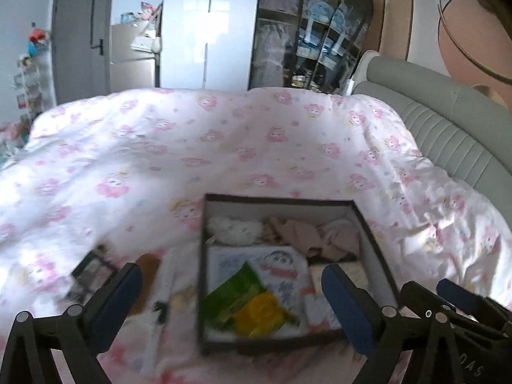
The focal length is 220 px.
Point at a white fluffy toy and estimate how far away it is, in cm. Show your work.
Position in the image: (235, 229)
Edges: (233, 245), (236, 219)
Size in the image = √((236 − 233)² + (245 − 219)²) = 26 px
Actual size ≈ 4.7 cm
Distance = focal length × actual size / size in the image = 220 × 4.7 / 26 = 39.8 cm
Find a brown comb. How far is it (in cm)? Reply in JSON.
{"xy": [147, 273], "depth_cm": 34.9}
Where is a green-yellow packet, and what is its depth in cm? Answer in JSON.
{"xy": [249, 301], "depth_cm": 26.9}
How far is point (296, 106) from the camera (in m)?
0.83
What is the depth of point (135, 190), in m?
0.49
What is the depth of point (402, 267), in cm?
36.4
